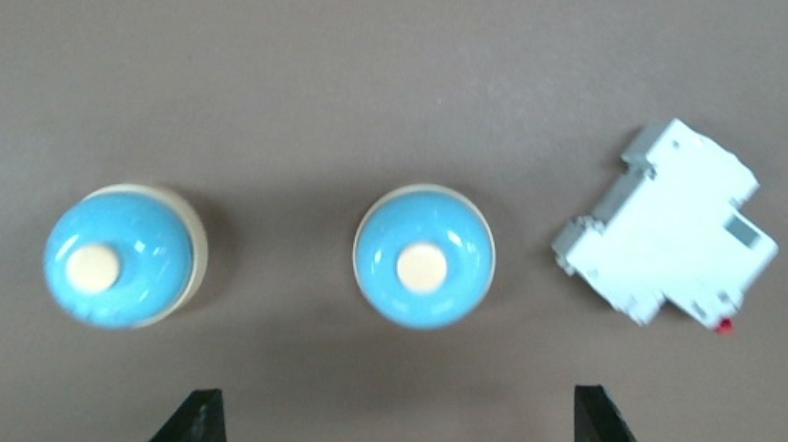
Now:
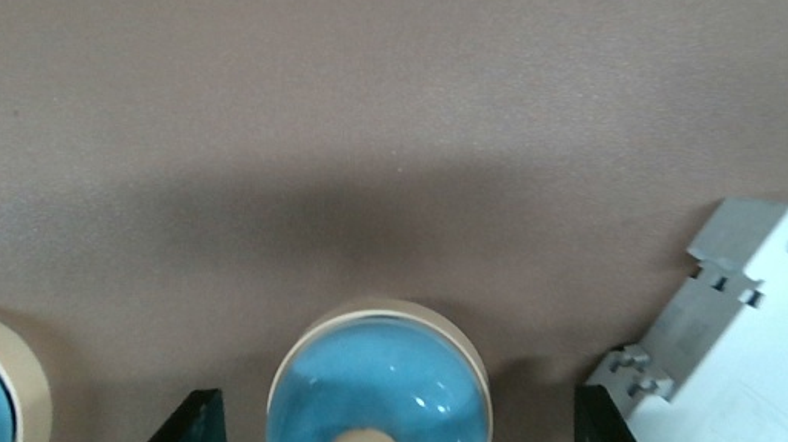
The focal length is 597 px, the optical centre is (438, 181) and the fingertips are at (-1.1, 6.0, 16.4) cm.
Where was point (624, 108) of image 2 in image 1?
[584, 65]
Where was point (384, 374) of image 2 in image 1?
[433, 218]
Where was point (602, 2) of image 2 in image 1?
out of view
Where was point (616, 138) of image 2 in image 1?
[578, 85]
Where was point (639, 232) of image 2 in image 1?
[592, 145]
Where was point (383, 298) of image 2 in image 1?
[428, 182]
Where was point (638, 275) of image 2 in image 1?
[590, 172]
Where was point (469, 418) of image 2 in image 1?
[482, 245]
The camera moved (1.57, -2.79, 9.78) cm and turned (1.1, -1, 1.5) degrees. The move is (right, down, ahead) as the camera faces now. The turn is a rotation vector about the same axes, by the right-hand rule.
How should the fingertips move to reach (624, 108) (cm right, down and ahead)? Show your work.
Same point in image 1: (584, 65)
Lens distortion: small
With the camera's turn undone = (584, 65) rotated by (-1.1, 1, -1.5) degrees = (592, 72)
Parallax in y = 72 - 108 = -36 px
Pixels from centre = 72 - 181 = -109 px
Depth = (focal length * move down - pixels from centre * move ahead) / parallax = (597 * (-2.79) - (-109) * 9.78) / (-36) = (-1665.63 - (-1066.02)) / (-36) = -599.61 / (-36) = 16.7 cm
Right of the camera = (x - centre x) * depth / focal length = (624 - 438) * 16.7 / 597 = 5.2 cm
Down from the camera = (y - centre y) * depth / focal length = (108 - 181) * 16.7 / 597 = -2.0 cm
From the fingertips = (right, down, depth) - fingertips = (5.2, -2.0, 16.7) - (-1.1, 6.0, 16.4) = (6.3, -8.0, 0.3) cm
Would closing now pinch that exact spot? no
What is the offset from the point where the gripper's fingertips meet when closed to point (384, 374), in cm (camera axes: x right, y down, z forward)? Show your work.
Same point in image 1: (433, 218)
Lens distortion: small
With the camera's turn undone = (433, 218) rotated by (-1.1, 1, -1.5) degrees = (445, 230)
Parallax in y = 230 - 374 = -144 px
Pixels from centre = 230 - 181 = 49 px
Depth = (focal length * move down - pixels from centre * move ahead) / parallax = (597 * (-2.79) - 49 * 9.78) / (-144) = (-1665.63 - 479.22) / (-144) = -2144.85 / (-144) = 14.9 cm
Right of the camera = (x - centre x) * depth / focal length = (384 - 438) * 14.9 / 597 = -1.3 cm
Down from the camera = (y - centre y) * depth / focal length = (374 - 181) * 14.9 / 597 = 4.8 cm
From the fingertips = (right, down, depth) - fingertips = (-1.3, 4.8, 14.9) - (-1.1, 6.0, 16.4) = (-0.2, -1.2, -1.5) cm
Would closing now pinch that exact spot? maybe
